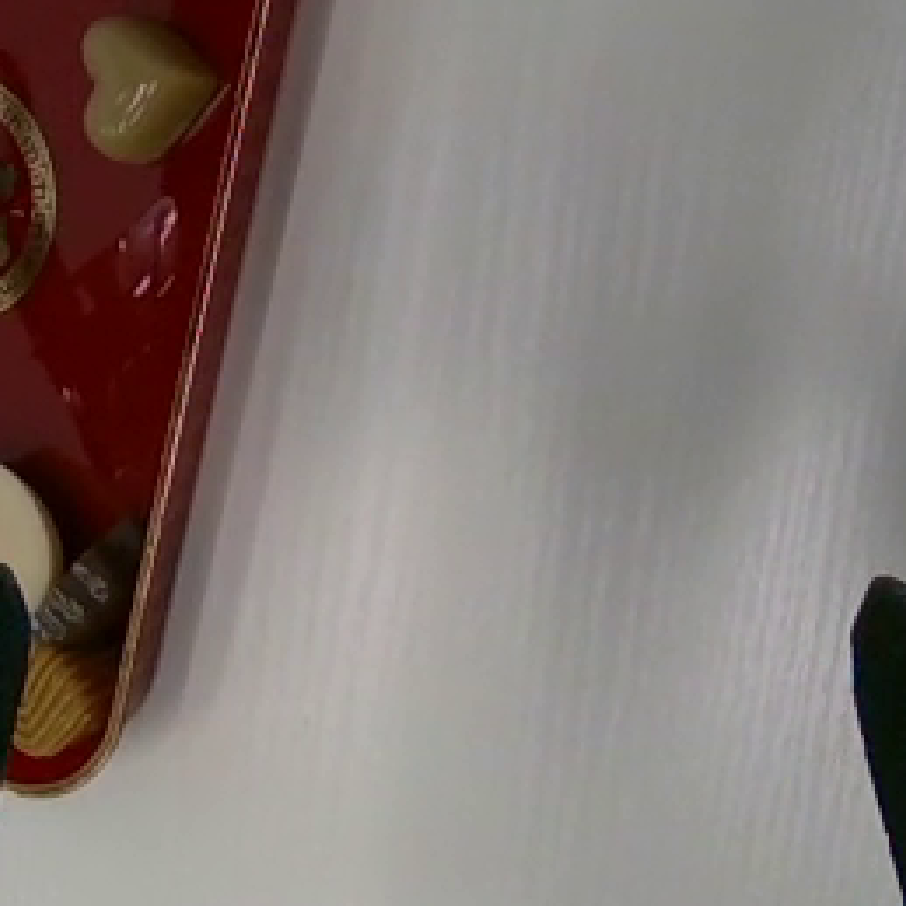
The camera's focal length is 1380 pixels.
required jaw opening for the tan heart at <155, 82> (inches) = 1.0
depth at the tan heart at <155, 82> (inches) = 10.7
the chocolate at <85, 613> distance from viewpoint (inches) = 11.3
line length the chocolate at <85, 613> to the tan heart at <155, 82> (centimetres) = 11.0
